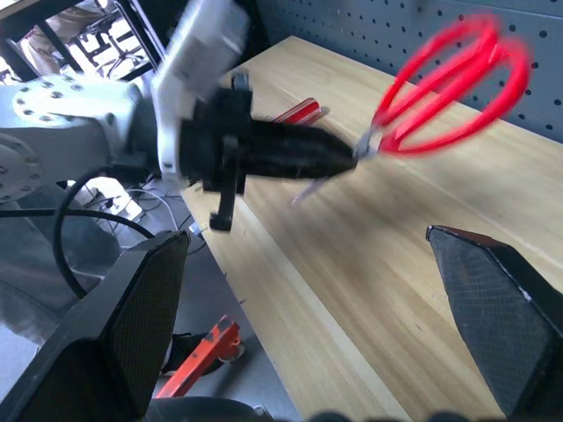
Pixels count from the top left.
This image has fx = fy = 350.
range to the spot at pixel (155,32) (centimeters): 70.3
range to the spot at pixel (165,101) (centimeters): 17.6
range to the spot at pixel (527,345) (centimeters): 6.4
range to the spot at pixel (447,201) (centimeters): 27.8
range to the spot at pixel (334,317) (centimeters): 24.9
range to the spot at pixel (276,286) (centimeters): 28.2
